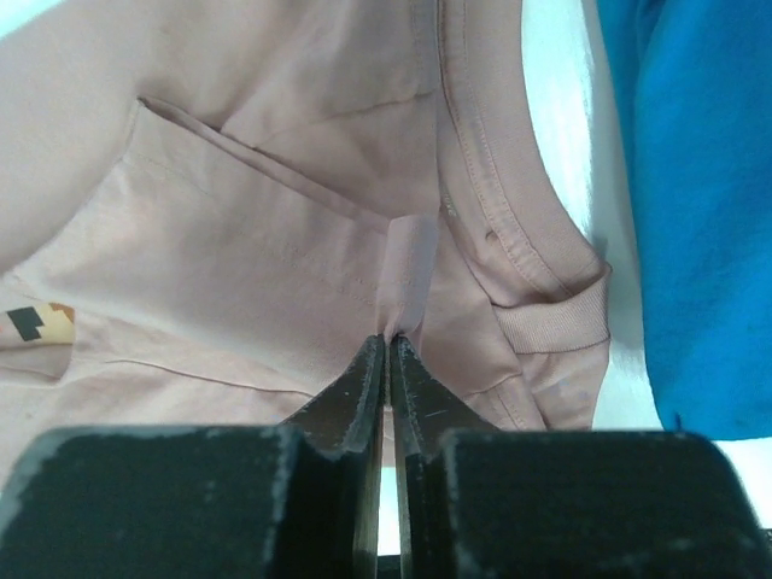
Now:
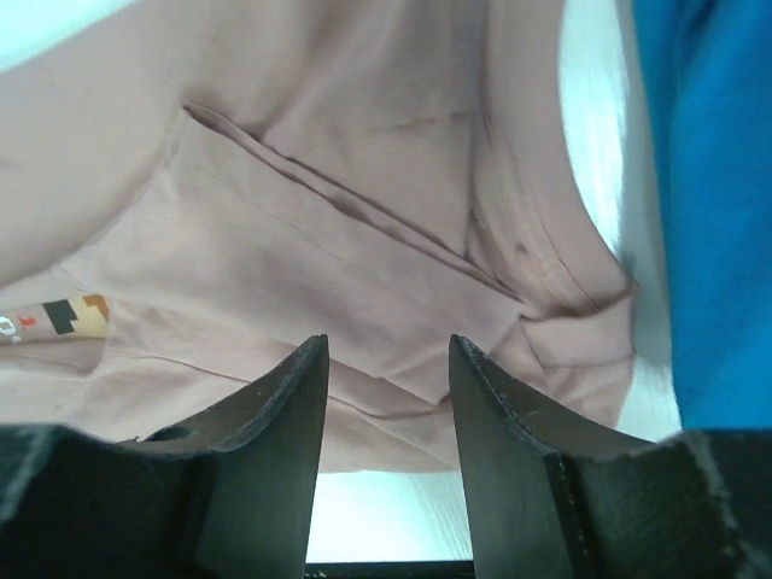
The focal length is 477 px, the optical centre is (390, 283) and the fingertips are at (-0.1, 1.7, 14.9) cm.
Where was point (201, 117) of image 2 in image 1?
[157, 109]
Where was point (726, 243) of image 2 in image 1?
[693, 220]
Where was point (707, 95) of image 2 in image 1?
[669, 69]
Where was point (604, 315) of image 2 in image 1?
[578, 299]
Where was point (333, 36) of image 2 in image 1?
[289, 20]
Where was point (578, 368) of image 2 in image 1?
[553, 354]
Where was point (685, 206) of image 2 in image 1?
[651, 186]
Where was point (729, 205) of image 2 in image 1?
[695, 182]
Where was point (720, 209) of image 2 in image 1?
[686, 186]
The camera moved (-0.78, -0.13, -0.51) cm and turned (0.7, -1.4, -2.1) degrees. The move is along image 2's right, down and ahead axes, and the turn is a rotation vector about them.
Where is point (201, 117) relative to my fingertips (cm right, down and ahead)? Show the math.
In image 1: (157, 109)
Lens distortion: small
Corrected for the turn = (157, 109) rotated by (-0.7, 1.4, 2.1) degrees = (179, 109)
Parallax in x = 179 − 201 = -22 px
Pixels from centre = 179 − 390 = -211 px
Depth = (focal length × move right − pixels from centre × move ahead) / parallax = (477 × (-0.78) − (-211) × (-0.51)) / (-22) = (-372.06 − 107.61) / (-22) = -479.67 / (-22) = 21.8 cm
Right of the camera = (x − centre x) × depth / focal length = (201 − 390) × 21.8 / 477 = -8.6 cm
Down from the camera = (y − centre y) × depth / focal length = (117 − 283) × 21.8 / 477 = -7.6 cm
Offset = (right, down, depth) − fingertips = (-8.6, -7.6, 21.8) − (-0.1, 1.7, 14.9) = (-8.5, -9.3, 6.9) cm
Between the fingers? no
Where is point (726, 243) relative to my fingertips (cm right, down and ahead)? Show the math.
In image 1: (693, 220)
Lens distortion: small, but the shift is too small to rely on once the turn is undone
Depth by eye ≈ 13.6 cm
Right of the camera = (x − centre x) × depth / focal length = (726 − 390) × 13.6 / 477 = 9.6 cm
Down from the camera = (y − centre y) × depth / focal length = (243 − 283) × 13.6 / 477 = -1.1 cm
Offset = (right, down, depth) − fingertips = (9.6, -1.1, 13.6) − (-0.1, 1.7, 14.9) = (9.7, -2.8, -1.3) cm
Between the fingers? no
